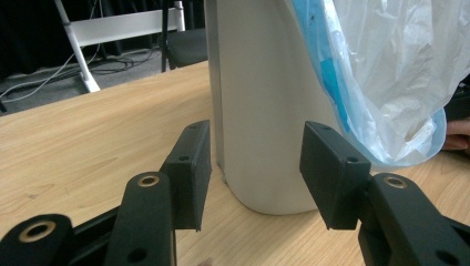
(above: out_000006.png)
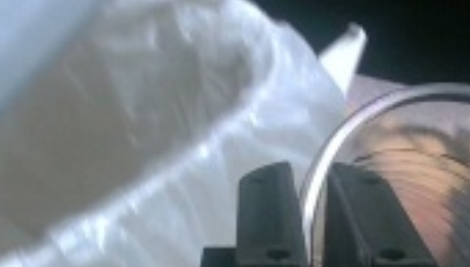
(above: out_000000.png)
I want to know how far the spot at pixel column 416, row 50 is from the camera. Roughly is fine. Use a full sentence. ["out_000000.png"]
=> The spot at pixel column 416, row 50 has a depth from the camera of 138 centimetres.
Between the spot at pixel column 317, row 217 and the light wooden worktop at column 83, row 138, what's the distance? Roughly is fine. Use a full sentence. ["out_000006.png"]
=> From the spot at pixel column 317, row 217 to the light wooden worktop at column 83, row 138 it is 32 centimetres.
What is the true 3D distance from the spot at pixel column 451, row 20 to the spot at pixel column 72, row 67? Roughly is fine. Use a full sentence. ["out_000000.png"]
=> The distance of the spot at pixel column 451, row 20 from the spot at pixel column 72, row 67 is about 118 centimetres.
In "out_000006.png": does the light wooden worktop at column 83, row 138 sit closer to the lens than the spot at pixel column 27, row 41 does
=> yep
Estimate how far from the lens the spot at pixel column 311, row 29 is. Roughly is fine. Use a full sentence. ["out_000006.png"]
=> The spot at pixel column 311, row 29 appears at a camera distance of 10 centimetres.
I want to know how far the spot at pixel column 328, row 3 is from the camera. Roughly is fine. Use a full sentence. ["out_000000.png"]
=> The z-distance from the camera to the spot at pixel column 328, row 3 is 141 centimetres.
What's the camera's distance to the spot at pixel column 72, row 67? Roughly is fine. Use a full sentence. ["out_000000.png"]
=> Relative to the camera, the spot at pixel column 72, row 67 sits at a depth of 27 centimetres.
